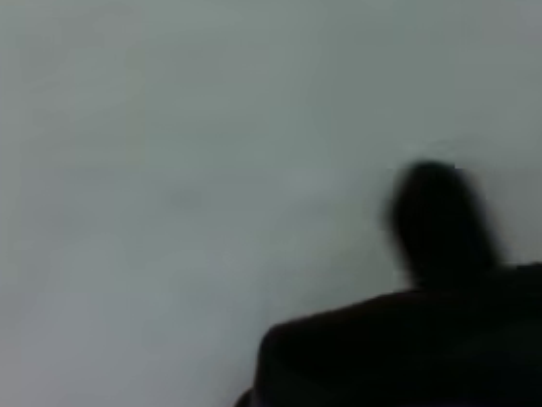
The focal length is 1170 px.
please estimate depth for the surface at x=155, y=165 25.7 centimeters.
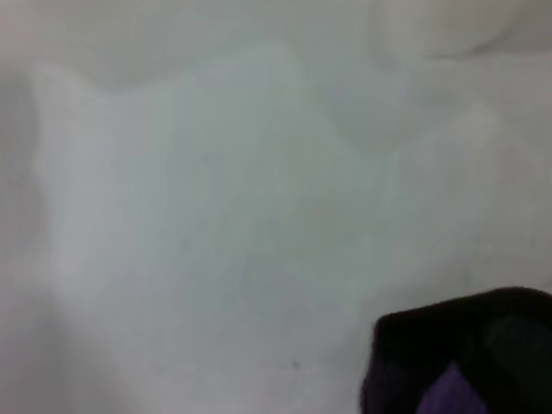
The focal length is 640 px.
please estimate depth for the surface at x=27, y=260 28.3 centimeters.
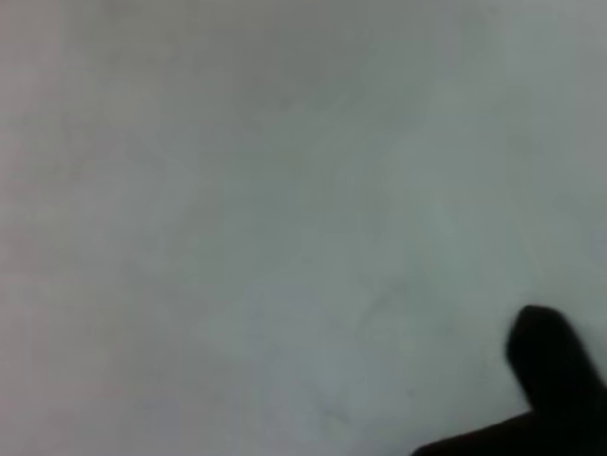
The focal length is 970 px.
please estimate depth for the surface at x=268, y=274 23.6 centimeters.
